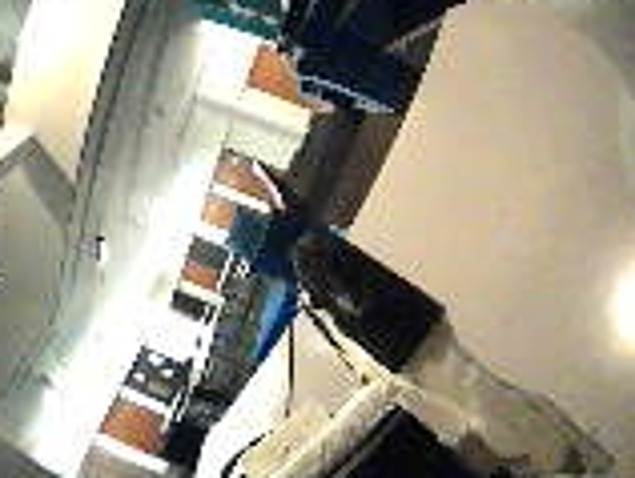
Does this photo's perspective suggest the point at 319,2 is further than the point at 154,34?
No

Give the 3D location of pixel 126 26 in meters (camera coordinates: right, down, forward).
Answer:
(-2.143, -2.540, 2.563)

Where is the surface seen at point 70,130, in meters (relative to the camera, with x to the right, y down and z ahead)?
(-2.907, -1.258, 2.685)

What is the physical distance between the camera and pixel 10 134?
95.87 inches

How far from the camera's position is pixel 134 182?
4378mm

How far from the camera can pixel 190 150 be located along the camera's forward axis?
5.635 metres

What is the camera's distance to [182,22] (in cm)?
372.7

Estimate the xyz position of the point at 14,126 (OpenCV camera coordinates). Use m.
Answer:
(-3.936, -1.404, 2.514)

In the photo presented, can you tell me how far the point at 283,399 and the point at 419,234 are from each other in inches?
18.40

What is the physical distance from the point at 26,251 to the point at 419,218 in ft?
15.704

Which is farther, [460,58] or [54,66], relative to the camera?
[54,66]

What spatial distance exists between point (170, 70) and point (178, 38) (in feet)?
1.837

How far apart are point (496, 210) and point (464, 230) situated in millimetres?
51

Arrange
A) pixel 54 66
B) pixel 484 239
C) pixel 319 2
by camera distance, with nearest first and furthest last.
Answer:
pixel 484 239
pixel 319 2
pixel 54 66

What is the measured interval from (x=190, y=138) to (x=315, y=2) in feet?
15.687

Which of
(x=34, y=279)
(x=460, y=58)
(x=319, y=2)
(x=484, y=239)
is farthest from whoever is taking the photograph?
(x=34, y=279)

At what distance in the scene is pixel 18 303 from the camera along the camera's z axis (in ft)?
10.259

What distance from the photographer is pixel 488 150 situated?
1.148 ft

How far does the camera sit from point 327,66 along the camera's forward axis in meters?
2.375

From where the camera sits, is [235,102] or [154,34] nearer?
[154,34]

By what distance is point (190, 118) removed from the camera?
17.950ft

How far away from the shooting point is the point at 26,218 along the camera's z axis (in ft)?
9.309

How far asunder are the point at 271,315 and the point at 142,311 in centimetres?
533.6
